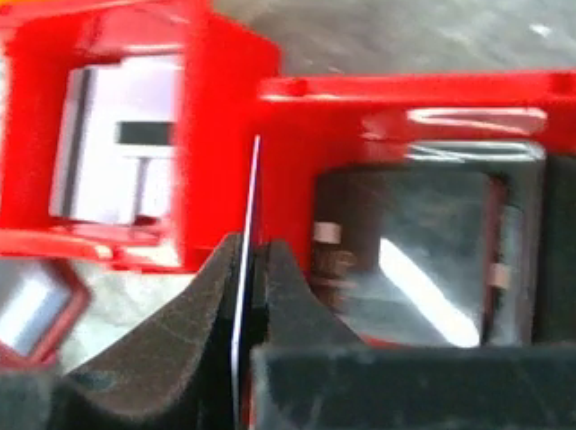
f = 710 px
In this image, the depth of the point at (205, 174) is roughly 286 mm.
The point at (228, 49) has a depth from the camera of 301 mm.
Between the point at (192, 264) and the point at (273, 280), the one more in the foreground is the point at (273, 280).
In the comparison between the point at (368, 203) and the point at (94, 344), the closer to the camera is the point at (368, 203).
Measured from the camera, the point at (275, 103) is 257 mm away.
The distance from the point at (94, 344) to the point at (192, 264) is 148 mm.
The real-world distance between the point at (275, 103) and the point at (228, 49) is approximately 58 mm.
